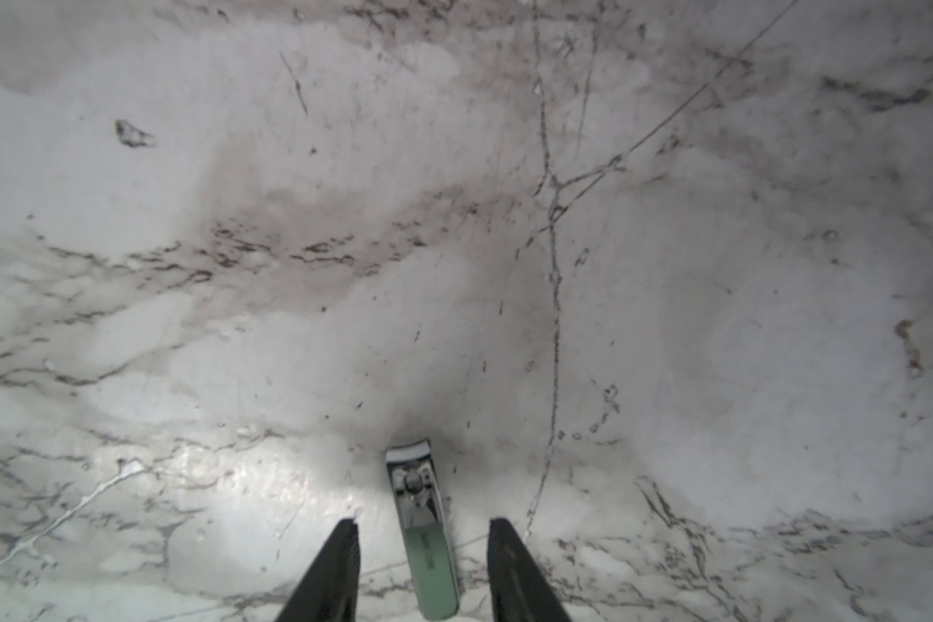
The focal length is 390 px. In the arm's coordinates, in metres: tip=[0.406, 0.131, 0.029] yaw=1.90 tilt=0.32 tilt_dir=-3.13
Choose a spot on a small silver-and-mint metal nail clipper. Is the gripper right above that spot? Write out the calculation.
Small silver-and-mint metal nail clipper: pixel (422, 533)
Spot straight below the gripper: (425, 521)
Gap right in the picture ≈ -0.001 m
Gap up in the picture ≈ -0.003 m
Picture right, in the arm's axes = (cos(yaw), sin(yaw)) = (cos(1.90), sin(1.90)) = (-0.323, 0.946)
Picture up, in the arm's axes = (-sin(yaw), cos(yaw)) = (-0.946, -0.323)
Move = gap right × picture right + gap up × picture up = -0.001 × (-0.323, 0.946) + (-0.003) × (-0.946, -0.323) = (0.003, 0.000) m
Target = tip + move = (0.406, 0.131) + (0.003, 0.000) = (0.409, 0.131) m
Distance to move = √(0.003² + 0.000²) = 0.003 m
Lined up (within 0.02 m)? 0.003 < 0.02, so yes
